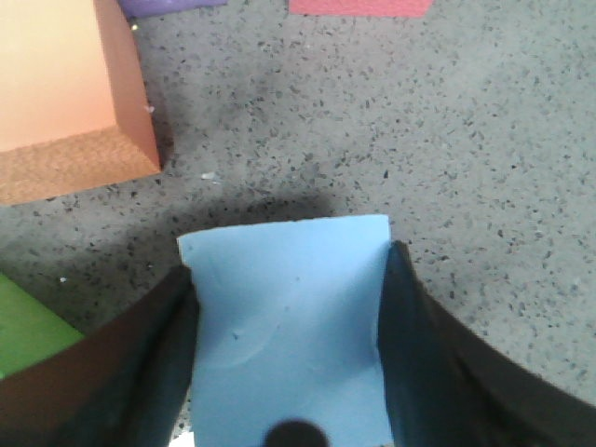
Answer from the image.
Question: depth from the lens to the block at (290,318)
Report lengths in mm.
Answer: Close to 117 millimetres.

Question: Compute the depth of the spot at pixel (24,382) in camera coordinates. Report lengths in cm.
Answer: The depth is 7 centimetres.

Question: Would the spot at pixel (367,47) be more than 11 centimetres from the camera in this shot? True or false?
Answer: True

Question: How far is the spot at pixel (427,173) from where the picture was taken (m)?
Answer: That's 0.19 metres.

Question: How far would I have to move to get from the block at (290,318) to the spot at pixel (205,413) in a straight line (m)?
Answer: It's about 0.03 metres.

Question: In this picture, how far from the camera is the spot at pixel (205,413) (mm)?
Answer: Close to 115 millimetres.

